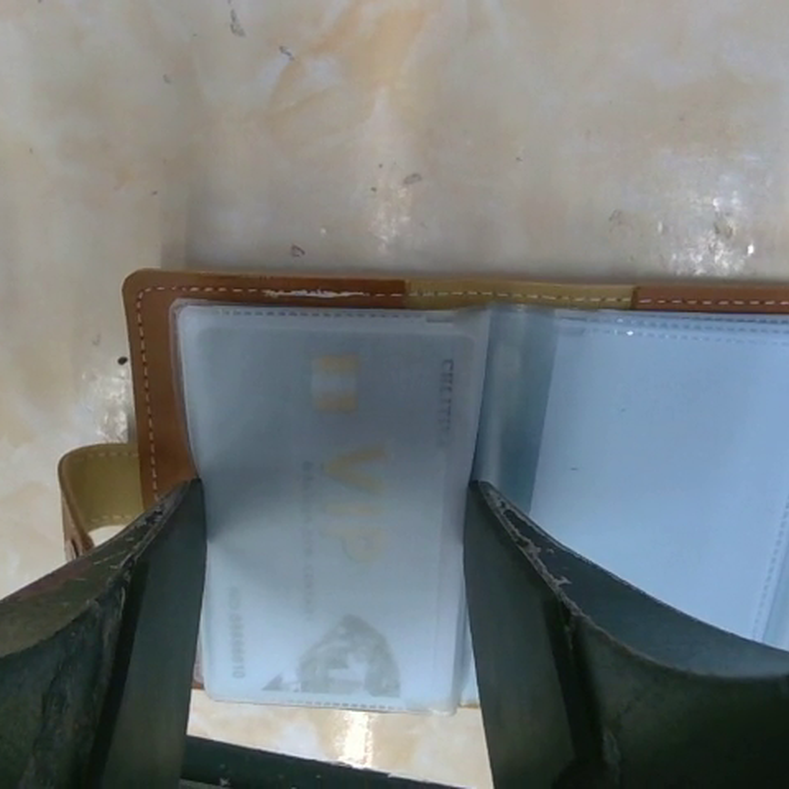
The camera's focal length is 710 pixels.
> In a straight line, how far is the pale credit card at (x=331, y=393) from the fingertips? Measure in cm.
2.3
